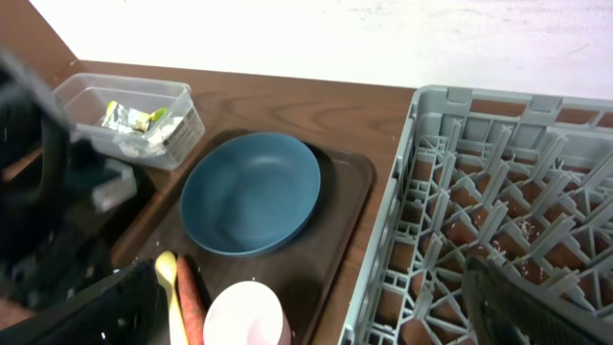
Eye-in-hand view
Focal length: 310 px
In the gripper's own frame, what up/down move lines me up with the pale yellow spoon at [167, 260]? The gripper should go 8.7 in down.
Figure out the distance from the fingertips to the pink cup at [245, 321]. Around 8.9 in to the pink cup at [245, 321].
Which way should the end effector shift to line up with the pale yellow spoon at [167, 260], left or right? That's left.
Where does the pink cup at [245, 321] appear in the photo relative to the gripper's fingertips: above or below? In the photo, the pink cup at [245, 321] is below the gripper's fingertips.
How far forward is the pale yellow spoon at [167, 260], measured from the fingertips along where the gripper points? About 10.5 in, forward only.
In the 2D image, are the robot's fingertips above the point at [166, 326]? Yes.
